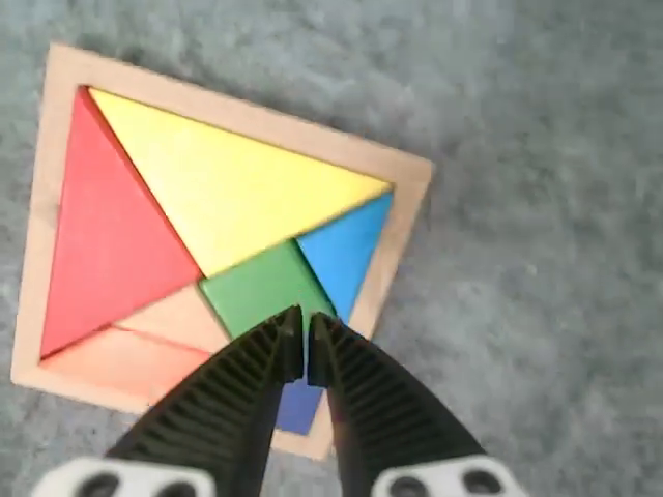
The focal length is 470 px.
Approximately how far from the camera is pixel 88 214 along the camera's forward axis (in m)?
0.16

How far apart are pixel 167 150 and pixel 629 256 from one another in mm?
161

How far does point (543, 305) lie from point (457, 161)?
0.206 feet

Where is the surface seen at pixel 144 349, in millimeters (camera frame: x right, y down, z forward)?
(-65, 38, 170)

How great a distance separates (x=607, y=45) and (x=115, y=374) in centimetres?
19.9

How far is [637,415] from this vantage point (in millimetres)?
183

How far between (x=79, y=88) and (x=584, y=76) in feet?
0.52

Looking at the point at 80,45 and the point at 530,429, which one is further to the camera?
the point at 530,429

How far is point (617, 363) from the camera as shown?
0.18m

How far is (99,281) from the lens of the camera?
16.2cm

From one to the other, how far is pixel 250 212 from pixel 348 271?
0.128 feet

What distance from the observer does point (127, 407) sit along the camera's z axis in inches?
7.12

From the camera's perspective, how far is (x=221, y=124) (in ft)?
0.49

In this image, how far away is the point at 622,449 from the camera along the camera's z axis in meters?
0.19

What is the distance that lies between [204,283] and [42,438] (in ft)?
0.36

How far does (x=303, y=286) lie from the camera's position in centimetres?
16.1

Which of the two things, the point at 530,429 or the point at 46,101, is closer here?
the point at 46,101

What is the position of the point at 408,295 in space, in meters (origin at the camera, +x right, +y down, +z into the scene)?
(0.030, 0.019, 0.173)

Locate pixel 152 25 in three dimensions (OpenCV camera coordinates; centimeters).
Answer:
(-5.5, -6.9, 14.9)

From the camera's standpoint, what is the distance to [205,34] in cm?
14.9
